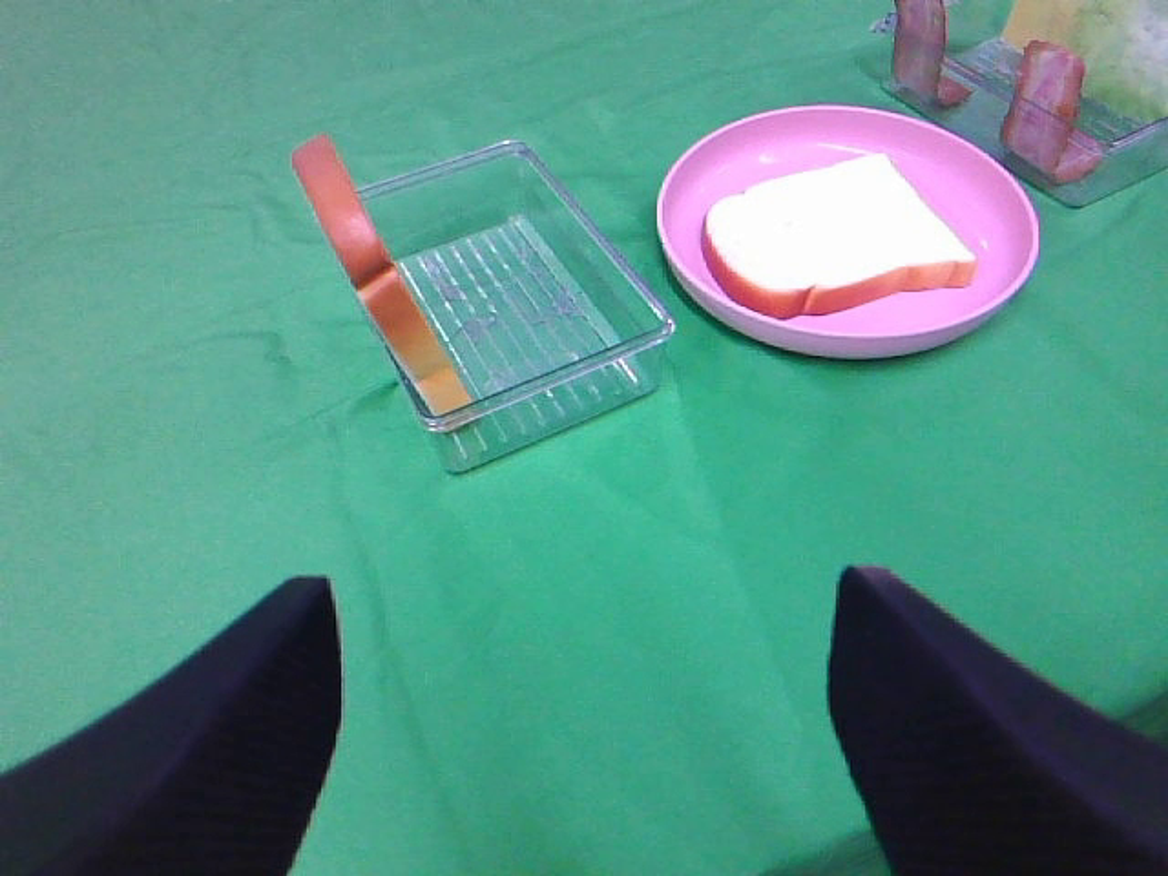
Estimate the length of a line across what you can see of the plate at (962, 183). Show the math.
Physical size ~ 20.7 cm
Edge pixels: (659, 230), (1037, 230)
Apparent size = 1037 - 659 = 378 px
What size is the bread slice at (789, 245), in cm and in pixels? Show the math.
Physical size ~ 13.1 cm
Edge pixels: (707, 262), (936, 216)
Apparent size = sqrt((936 - 707)**2 + (262 - 216)**2) = 234 px
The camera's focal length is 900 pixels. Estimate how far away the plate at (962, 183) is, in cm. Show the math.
Distance from the camera = focal length * physical size / apparent size = 900 * 20.7 / 378 = 49.3 cm
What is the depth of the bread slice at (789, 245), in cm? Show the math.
Distance from the camera = focal length * physical size / apparent size = 900 * 13.1 / 234 = 50.4 cm
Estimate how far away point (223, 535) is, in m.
0.429
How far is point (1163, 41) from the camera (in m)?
0.579
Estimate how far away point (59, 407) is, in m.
0.489
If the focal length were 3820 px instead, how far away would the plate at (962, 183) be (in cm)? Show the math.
Distance from the camera = focal length * physical size / apparent size = 3820 * 20.7 / 378 = 209.2 cm
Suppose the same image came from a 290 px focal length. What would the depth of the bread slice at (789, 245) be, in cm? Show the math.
Distance from the camera = focal length * physical size / apparent size = 290 * 13.1 / 234 = 16.2 cm
